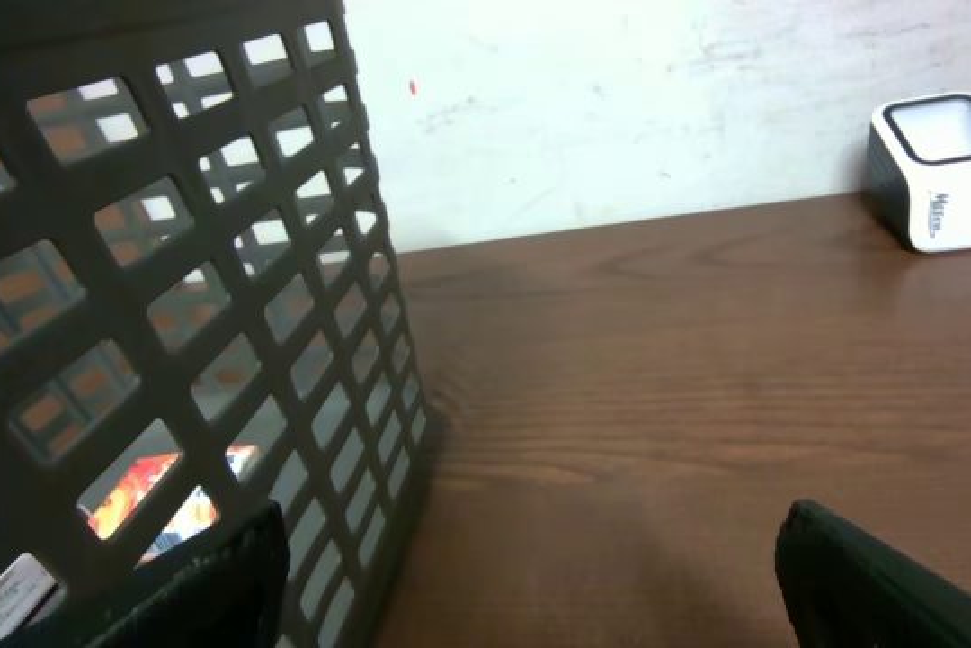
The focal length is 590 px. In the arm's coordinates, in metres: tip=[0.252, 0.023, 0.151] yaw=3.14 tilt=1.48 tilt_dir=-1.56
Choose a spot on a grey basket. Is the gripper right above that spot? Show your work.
Grey basket: at (150, 285)
Where the gripper would land: below the picture
Offset right in the picture ≈ -0.084 m
Offset up in the picture ≈ 0.057 m
Picture right, in the arm's axes = (cos(yaw), sin(yaw)) = (cos(3.14), sin(3.14)) = (-1.000, 0.002)
Picture up, in the arm's axes = (-sin(yaw), cos(yaw)) = (-0.002, -1.000)
Move = offset right × picture right + offset up × picture up = -0.084 × (-1.000, 0.002) + 0.057 × (-0.002, -1.000) = (0.084, -0.057) m
Goal = tip + move = (0.252, 0.023) + (0.084, -0.057) = (0.336, -0.034) m
Length of the move = √(0.084² + (-0.057)²) = 0.102 m
Lined up (within 0.02 m)? 0.102 ≥ 0.02, so no
